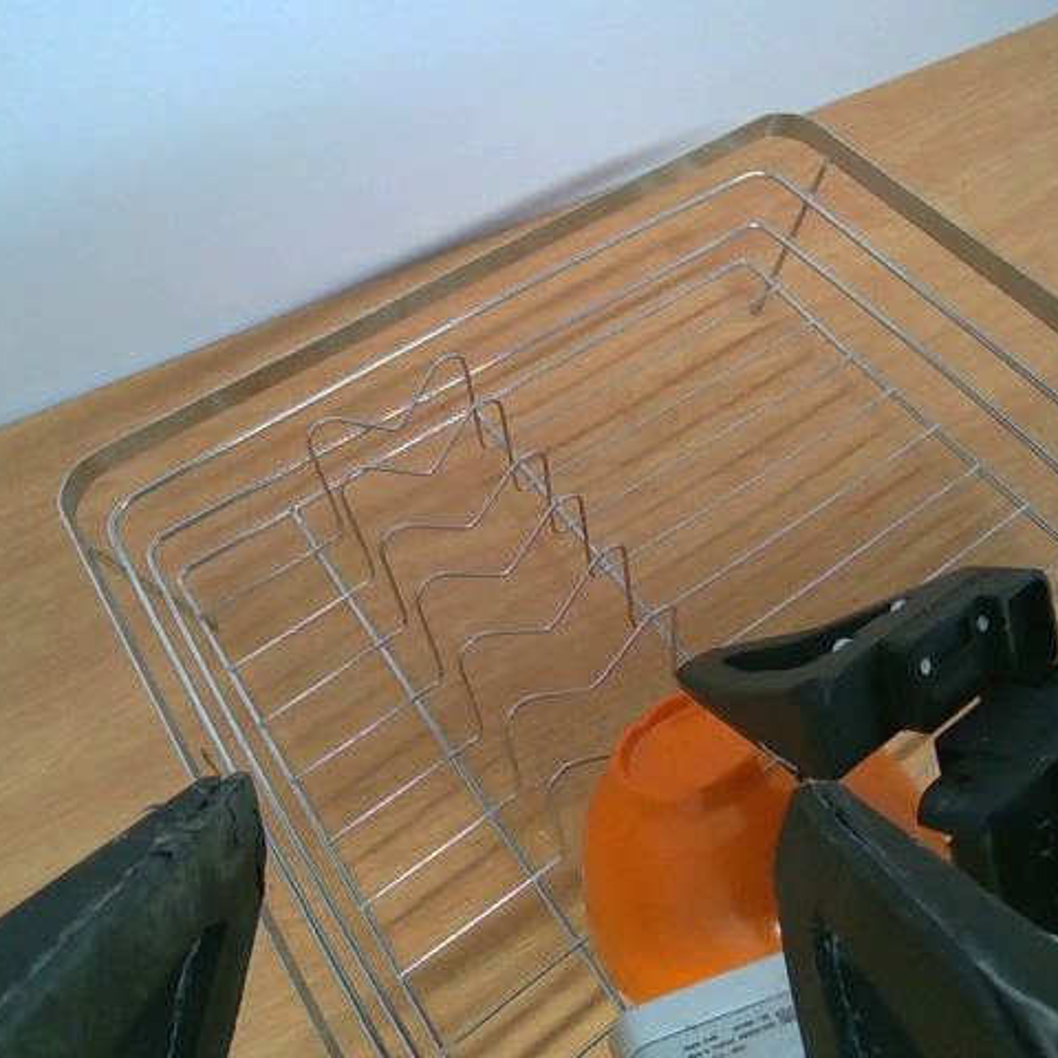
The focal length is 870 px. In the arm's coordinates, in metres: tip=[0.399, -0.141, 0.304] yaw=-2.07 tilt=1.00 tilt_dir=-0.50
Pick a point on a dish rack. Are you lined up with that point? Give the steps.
Dish rack: at (402, 567)
Where the gripper would land if it went straight down: (517, 985)
Offset right in the image: about -0.062 m
Offset up in the image: about 0.188 m
Image right, in the arm's axes = (cos(yaw), sin(yaw)) = (cos(-2.07), sin(-2.07)) = (-0.479, -0.878)
Image up, in the arm's axes = (-sin(yaw), cos(yaw)) = (0.878, -0.479)
Move = offset right * image right + offset up * image up = -0.062 * (-0.479, -0.878) + 0.188 * (0.878, -0.479) = (0.195, -0.036) m
New position = tip + move = (0.399, -0.141) + (0.195, -0.036) = (0.594, -0.177) m
Length of the move = sqrt(0.195^2 + (-0.036)^2) = 0.198 m
Lined up (within 0.02 m)? 0.198 >= 0.02, so no
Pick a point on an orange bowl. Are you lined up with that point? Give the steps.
Orange bowl: at (686, 805)
Where the gripper would land if it went straight down: (517, 985)
Offset right in the image: about 0.052 m
Offset up in the image: about 0.044 m
Image right, in the arm's axes = (cos(yaw), sin(yaw)) = (cos(-2.07), sin(-2.07)) = (-0.479, -0.878)
Image up, in the arm's axes = (-sin(yaw), cos(yaw)) = (0.878, -0.479)
Move = offset right * image right + offset up * image up = 0.052 * (-0.479, -0.878) + 0.044 * (0.878, -0.479) = (0.014, -0.067) m
New position = tip + move = (0.399, -0.141) + (0.014, -0.067) = (0.413, -0.208) m
Length of the move = sqrt(0.014^2 + (-0.067)^2) = 0.068 m
Lined up (within 0.02 m)? 0.068 >= 0.02, so no
